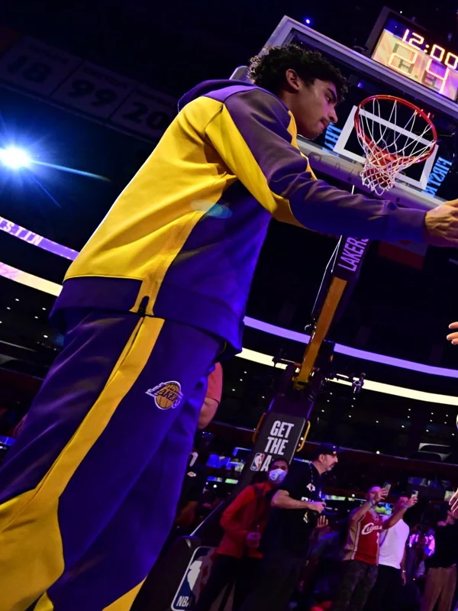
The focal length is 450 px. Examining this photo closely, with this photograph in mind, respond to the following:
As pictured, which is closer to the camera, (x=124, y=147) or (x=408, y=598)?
(x=408, y=598)

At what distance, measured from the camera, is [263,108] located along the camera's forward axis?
1.18 meters

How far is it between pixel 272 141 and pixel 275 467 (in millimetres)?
4674

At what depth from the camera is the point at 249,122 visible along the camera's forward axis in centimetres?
114

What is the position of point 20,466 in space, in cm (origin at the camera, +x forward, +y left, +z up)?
(85, 40, -31)

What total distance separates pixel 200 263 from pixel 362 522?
520cm

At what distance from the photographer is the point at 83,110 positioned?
293 inches

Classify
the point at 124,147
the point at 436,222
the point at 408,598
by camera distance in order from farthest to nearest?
the point at 124,147 > the point at 408,598 > the point at 436,222

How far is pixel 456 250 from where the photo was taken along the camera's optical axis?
1130cm

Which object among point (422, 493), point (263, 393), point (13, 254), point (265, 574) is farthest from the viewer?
point (263, 393)

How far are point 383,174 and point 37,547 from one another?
4.15 meters

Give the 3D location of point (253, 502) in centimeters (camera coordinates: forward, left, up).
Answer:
(451, -25, -199)

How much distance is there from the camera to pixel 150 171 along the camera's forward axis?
3.98 feet

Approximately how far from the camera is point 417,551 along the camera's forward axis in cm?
732

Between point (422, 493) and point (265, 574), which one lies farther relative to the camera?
point (422, 493)

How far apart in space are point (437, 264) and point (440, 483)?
615cm

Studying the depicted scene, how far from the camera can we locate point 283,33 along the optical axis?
153 inches

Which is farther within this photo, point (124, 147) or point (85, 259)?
point (124, 147)

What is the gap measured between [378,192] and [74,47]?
7.49 meters

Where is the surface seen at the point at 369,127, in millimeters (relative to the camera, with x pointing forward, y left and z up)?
(4637, -1467, 1857)

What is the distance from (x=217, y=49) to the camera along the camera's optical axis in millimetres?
9039

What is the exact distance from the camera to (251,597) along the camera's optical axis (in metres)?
4.18

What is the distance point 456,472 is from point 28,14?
15.4 meters
